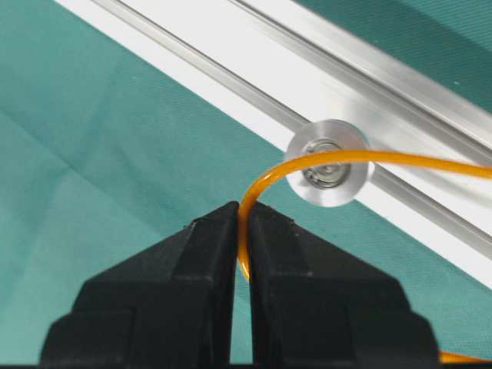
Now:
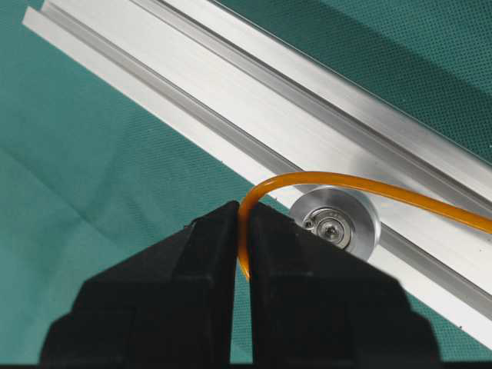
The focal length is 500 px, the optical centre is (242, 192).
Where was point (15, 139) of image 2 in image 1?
[0, 91]
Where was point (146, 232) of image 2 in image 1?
[134, 178]
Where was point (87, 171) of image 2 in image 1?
[74, 120]
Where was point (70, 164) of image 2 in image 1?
[57, 114]
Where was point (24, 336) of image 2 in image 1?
[12, 287]
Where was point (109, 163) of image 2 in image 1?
[96, 111]
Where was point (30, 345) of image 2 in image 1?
[18, 295]
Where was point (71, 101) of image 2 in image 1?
[57, 51]
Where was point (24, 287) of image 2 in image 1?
[12, 238]
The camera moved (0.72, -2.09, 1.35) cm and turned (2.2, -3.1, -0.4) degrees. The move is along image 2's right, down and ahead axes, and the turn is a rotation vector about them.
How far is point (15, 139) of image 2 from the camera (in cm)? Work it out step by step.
Same point in image 1: (0, 91)
Lens distortion: small
With the camera's turn undone = (0, 91) rotated by (-2.2, 3.1, 0.4) degrees = (35, 111)
Parallax in y = 111 - 139 = -28 px
Pixels from centre = 111 - 192 = -81 px
Depth = (focal length * move down - pixels from centre * move ahead) / parallax = (500 * (-2.09) - (-81) * 1.35) / (-28) = (-1045 - (-109.35)) / (-28) = -935.65 / (-28) = 33.4 cm
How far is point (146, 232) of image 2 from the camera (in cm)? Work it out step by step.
Same point in image 1: (134, 178)
Lens distortion: small
With the camera's turn undone = (134, 178) rotated by (-2.2, 3.1, 0.4) degrees = (162, 197)
Parallax in y = 197 - 232 = -35 px
Pixels from centre = 197 - 192 = 5 px
Depth = (focal length * move down - pixels from centre * move ahead) / parallax = (500 * (-2.09) - 5 * 1.35) / (-35) = (-1045 - 6.75) / (-35) = -1051.75 / (-35) = 30.1 cm
